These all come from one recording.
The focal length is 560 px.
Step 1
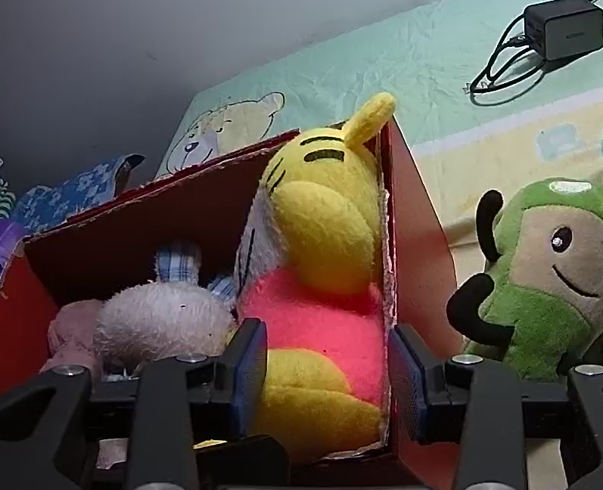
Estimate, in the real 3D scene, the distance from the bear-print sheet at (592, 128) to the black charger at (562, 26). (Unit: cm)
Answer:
around 10.2 centimeters
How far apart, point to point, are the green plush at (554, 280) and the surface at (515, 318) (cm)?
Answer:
around 2.6 centimeters
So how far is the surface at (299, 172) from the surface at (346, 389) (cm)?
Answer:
around 9.4 centimeters
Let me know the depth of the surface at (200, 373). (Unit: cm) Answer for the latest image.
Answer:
around 10.2 centimeters
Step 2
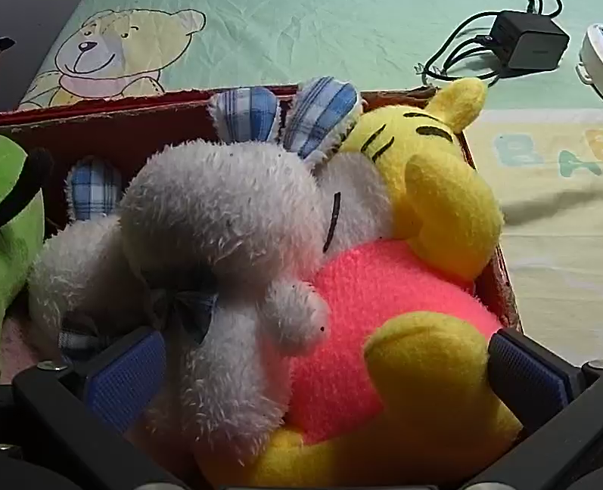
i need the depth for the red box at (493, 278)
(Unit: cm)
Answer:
around 19.8 centimeters
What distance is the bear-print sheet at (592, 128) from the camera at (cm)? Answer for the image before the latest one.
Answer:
around 37.3 centimeters
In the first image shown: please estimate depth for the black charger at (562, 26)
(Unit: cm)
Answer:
around 40.9 centimeters
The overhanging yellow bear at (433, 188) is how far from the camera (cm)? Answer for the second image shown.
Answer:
around 18.7 centimeters
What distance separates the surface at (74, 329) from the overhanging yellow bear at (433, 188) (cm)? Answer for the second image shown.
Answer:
around 15.3 centimeters
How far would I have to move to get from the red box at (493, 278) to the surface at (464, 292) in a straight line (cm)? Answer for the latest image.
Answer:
around 2.0 centimeters
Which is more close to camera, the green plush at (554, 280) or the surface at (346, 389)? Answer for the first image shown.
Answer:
the surface at (346, 389)
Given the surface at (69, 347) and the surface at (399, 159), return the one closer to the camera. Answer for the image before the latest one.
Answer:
the surface at (399, 159)
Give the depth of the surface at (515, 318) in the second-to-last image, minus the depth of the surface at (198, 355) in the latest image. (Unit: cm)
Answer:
6.1 centimeters
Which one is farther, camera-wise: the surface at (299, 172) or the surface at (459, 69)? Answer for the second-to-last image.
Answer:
the surface at (459, 69)
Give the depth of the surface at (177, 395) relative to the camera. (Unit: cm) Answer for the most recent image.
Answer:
around 19.2 centimeters
